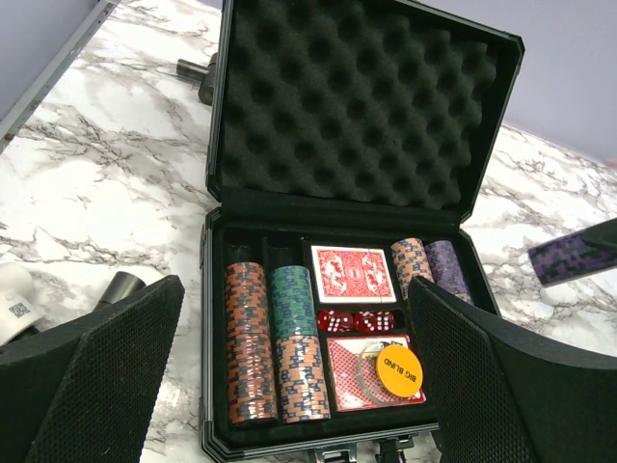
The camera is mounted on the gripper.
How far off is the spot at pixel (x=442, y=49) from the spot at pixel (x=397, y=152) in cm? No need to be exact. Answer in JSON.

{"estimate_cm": 12}

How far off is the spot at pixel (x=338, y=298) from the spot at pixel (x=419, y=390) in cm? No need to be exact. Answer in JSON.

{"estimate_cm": 12}

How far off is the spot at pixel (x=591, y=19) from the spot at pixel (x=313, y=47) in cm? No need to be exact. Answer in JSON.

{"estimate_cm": 54}

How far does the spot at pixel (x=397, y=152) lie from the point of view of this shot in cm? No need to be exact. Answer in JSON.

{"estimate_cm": 43}

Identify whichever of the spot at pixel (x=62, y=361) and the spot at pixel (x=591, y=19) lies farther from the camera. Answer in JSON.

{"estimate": "spot at pixel (x=591, y=19)"}

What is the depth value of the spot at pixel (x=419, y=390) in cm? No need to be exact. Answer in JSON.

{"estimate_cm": 36}

